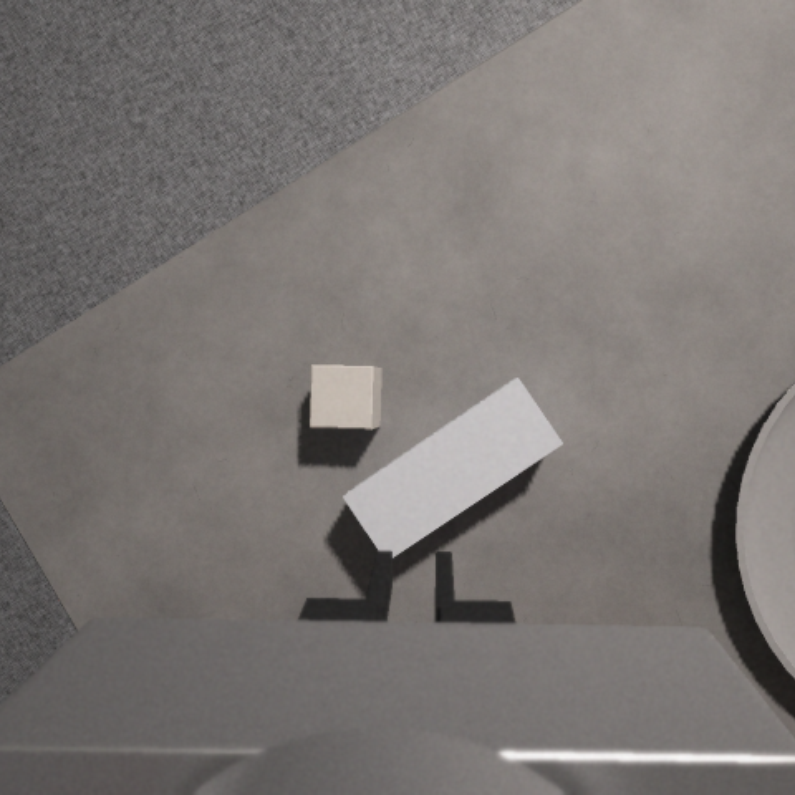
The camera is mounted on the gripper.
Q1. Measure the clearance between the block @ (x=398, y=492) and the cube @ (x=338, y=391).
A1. 22mm

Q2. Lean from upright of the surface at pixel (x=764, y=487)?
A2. 67°

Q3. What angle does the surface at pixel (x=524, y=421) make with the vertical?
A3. 90°

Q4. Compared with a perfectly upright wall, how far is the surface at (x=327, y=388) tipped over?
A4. 90°

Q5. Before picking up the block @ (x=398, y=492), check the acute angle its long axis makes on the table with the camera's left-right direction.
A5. 34°

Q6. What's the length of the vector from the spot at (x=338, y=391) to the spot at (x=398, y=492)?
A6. 65mm

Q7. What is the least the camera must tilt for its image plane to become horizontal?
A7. 7°

